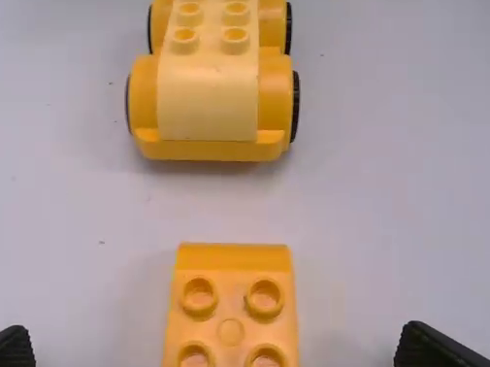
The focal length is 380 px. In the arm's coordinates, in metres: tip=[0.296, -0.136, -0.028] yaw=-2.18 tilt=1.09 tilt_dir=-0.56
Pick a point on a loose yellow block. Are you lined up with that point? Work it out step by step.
Loose yellow block: at (230, 333)
Going straight down, the gripper lands at: (215, 345)
Offset right in the image: about 0.004 m
Offset up in the image: about 0.000 m
Image right, in the arm's axes = (cos(yaw), sin(yaw)) = (cos(-2.18), sin(-2.18)) = (-0.572, -0.820)
Image up, in the arm's axes = (-sin(yaw), cos(yaw)) = (0.820, -0.572)
Move = offset right * image right + offset up * image up = 0.004 * (-0.572, -0.820) + 0.000 * (0.820, -0.572) = (-0.002, -0.003) m
Target = tip + move = (0.296, -0.136) + (-0.002, -0.003) = (0.294, -0.139) m
Length of the move = sqrt((-0.002)^2 + (-0.003)^2) = 0.004 m
Lined up (within 0.02 m)? 0.004 < 0.02, so yes
